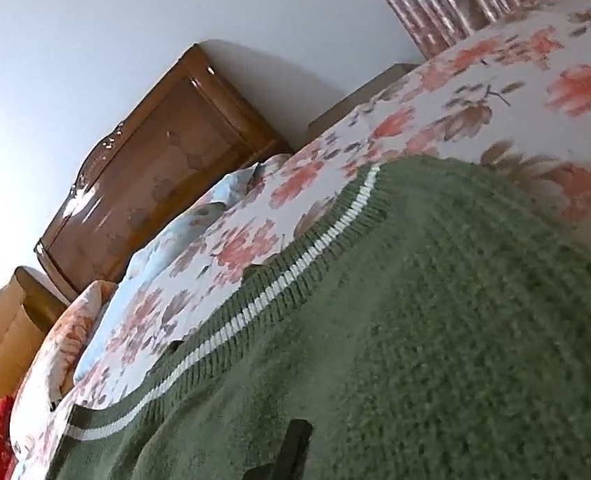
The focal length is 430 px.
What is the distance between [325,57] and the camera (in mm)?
1659

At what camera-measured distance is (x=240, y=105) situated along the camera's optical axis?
1716 mm

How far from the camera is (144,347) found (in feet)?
1.449

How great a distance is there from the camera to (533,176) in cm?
18.4

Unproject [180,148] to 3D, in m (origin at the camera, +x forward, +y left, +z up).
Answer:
(1.814, 0.503, 0.407)

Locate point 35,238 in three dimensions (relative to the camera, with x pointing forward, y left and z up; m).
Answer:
(2.212, 1.534, 0.081)

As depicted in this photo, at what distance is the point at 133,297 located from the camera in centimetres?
112.1

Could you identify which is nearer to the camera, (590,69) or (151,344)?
(590,69)

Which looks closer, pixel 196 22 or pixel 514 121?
pixel 514 121

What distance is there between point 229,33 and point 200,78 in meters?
0.221

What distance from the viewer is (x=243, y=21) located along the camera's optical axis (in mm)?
1612

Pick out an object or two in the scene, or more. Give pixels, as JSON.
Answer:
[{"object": "sweater", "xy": [510, 461]}]

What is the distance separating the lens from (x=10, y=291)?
232.5 cm

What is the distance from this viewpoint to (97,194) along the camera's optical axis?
1.974 metres

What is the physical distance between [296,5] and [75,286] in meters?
1.798

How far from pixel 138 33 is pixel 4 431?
2226 millimetres

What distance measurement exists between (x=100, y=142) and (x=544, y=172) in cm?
206.9

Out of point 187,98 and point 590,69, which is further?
point 187,98
